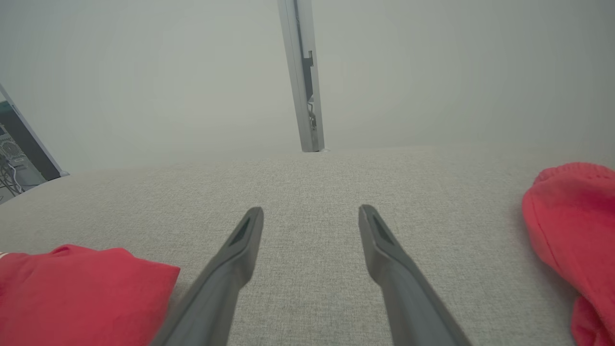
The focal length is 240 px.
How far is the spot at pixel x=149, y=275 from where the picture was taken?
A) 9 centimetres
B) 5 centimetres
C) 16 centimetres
C) 16 centimetres
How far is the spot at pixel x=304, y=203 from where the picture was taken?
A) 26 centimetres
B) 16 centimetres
A) 26 centimetres
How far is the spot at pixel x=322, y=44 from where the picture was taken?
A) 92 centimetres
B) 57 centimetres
B) 57 centimetres
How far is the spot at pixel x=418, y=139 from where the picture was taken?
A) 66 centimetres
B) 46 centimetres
A) 66 centimetres
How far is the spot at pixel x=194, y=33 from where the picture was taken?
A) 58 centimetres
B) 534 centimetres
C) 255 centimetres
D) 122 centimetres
A) 58 centimetres
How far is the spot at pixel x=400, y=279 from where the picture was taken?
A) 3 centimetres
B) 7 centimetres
B) 7 centimetres
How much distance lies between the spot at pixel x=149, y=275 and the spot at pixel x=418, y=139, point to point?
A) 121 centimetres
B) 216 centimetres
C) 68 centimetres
C) 68 centimetres
